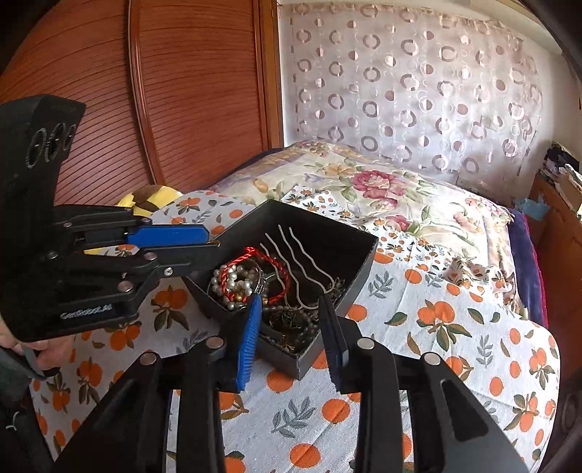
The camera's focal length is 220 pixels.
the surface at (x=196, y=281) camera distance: 0.194 m
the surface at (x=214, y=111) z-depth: 0.862 m
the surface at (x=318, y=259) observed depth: 0.218 m
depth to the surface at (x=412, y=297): 0.200 m
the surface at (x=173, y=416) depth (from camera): 0.123 m
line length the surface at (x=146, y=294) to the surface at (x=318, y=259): 0.161 m
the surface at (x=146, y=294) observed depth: 0.090 m
